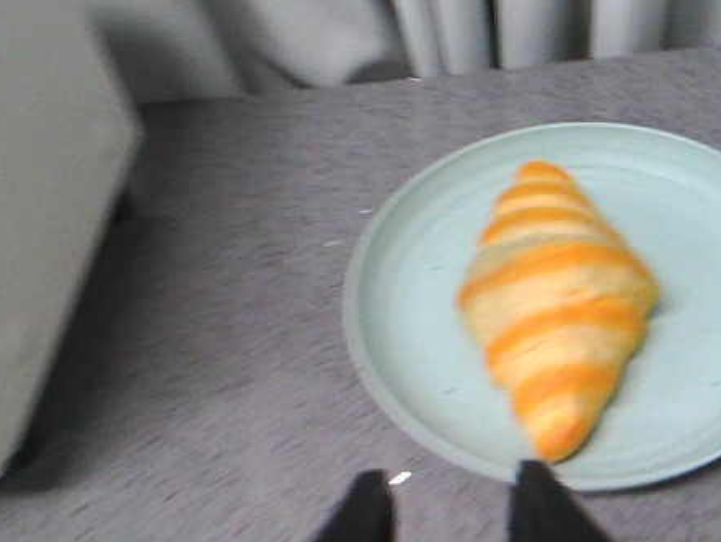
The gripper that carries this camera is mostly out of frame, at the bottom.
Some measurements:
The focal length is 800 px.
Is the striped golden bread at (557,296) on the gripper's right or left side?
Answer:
With respect to the fingers, the striped golden bread at (557,296) is located on the right.
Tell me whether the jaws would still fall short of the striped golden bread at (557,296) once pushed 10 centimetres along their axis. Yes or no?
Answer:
yes
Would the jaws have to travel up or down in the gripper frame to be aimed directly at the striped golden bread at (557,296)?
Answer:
For pointing at the striped golden bread at (557,296), the required vertical shift in the gripper's frame is down.
